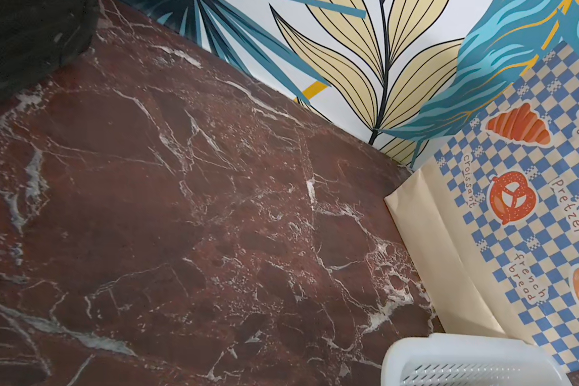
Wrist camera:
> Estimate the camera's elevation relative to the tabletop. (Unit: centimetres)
25.5 cm
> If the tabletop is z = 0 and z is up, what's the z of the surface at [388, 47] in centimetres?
12.6 cm
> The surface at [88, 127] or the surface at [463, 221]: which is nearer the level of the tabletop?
the surface at [88, 127]
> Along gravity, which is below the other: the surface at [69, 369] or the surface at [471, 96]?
the surface at [69, 369]
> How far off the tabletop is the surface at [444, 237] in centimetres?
6.5 cm
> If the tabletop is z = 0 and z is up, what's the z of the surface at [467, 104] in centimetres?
13.4 cm
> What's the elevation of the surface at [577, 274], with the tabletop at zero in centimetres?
16.9 cm
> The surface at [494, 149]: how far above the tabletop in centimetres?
16.9 cm
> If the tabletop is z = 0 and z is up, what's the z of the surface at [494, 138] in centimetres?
17.5 cm
